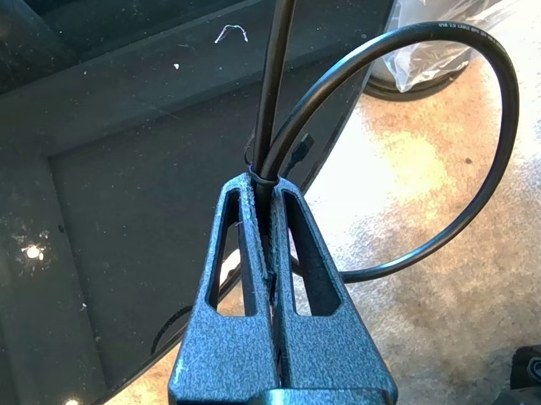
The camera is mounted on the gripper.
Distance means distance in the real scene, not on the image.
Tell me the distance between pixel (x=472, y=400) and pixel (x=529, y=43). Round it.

~54 centimeters.

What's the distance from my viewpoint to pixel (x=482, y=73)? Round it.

~68 centimeters.

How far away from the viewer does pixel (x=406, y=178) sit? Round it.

~66 centimeters.

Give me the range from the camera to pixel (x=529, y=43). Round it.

~69 centimeters.

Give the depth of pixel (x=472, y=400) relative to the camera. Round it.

~62 centimeters.

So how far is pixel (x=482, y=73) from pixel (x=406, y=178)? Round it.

~20 centimeters.

